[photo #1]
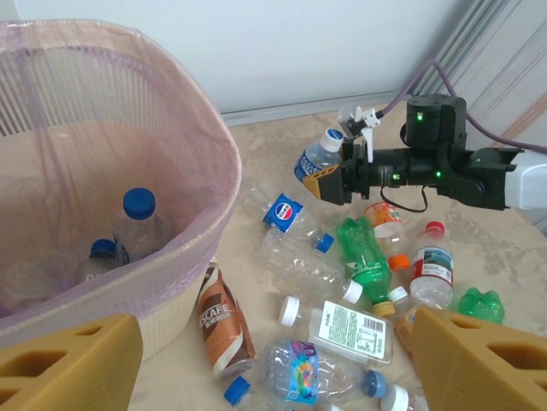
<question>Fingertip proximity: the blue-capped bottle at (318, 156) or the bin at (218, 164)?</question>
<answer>The bin</answer>
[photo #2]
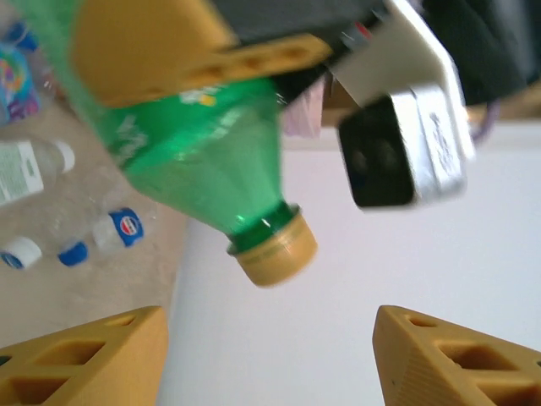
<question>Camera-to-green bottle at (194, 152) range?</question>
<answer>0.098 m</answer>
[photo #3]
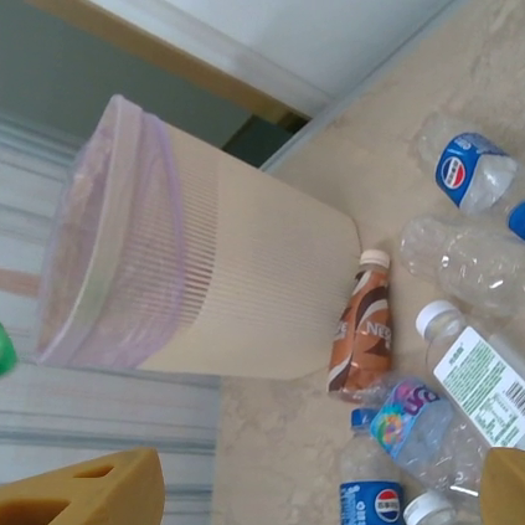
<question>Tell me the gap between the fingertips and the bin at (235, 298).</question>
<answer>0.377 m</answer>
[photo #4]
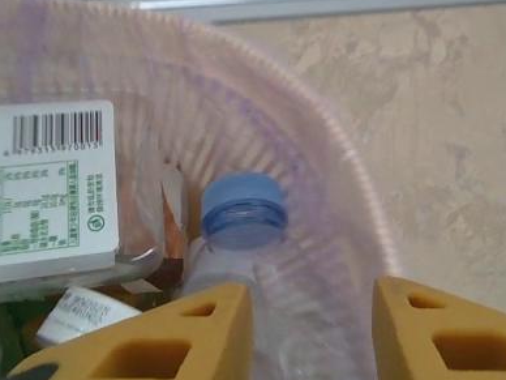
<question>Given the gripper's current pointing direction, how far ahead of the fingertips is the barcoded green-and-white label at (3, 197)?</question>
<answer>0.054 m</answer>
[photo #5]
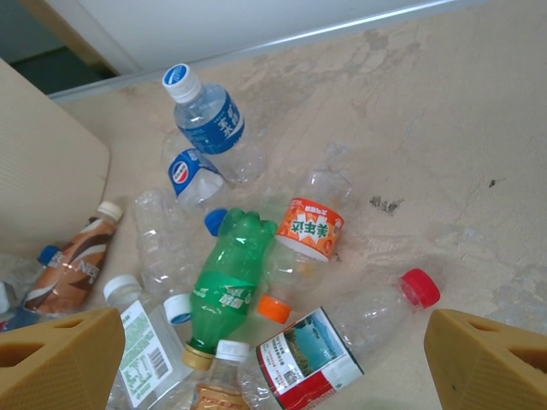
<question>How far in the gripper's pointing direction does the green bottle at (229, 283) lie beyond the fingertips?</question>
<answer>0.184 m</answer>
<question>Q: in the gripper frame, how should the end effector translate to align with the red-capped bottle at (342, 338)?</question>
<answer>0.051 m right, 0.133 m down</answer>
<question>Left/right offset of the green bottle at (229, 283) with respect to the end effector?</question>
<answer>0.043 m left</answer>
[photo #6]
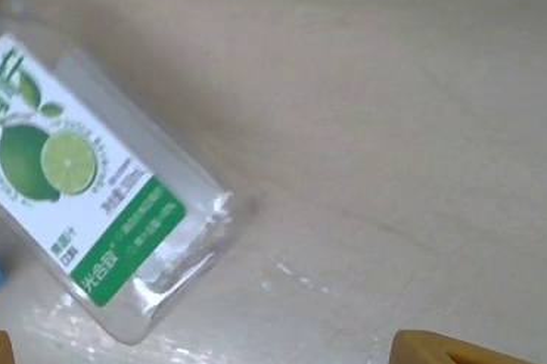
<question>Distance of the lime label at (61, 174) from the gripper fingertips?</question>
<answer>0.127 m</answer>
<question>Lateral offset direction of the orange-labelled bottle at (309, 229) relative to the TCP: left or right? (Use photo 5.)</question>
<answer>Right</answer>
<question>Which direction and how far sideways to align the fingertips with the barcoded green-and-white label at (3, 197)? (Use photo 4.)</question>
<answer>0.091 m left</answer>
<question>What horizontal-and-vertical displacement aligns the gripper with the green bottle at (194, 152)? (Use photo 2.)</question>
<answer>0.023 m left, 0.041 m up</answer>
